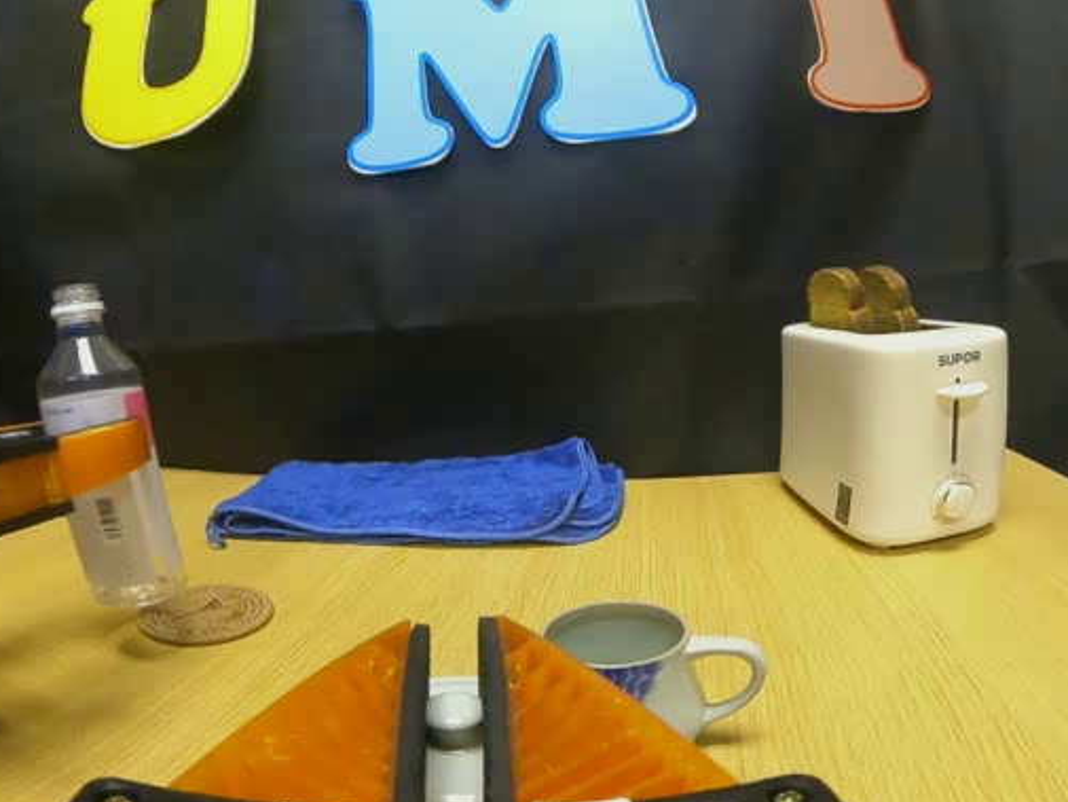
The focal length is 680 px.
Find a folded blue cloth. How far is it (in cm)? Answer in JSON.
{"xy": [421, 500], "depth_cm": 55.8}
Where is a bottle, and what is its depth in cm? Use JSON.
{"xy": [127, 544], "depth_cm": 29.1}
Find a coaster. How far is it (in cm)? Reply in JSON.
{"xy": [204, 614], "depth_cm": 37.8}
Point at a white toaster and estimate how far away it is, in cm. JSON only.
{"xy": [893, 430], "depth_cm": 36.7}
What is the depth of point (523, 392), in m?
0.654
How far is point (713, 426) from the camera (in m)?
0.615
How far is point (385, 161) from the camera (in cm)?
65.8
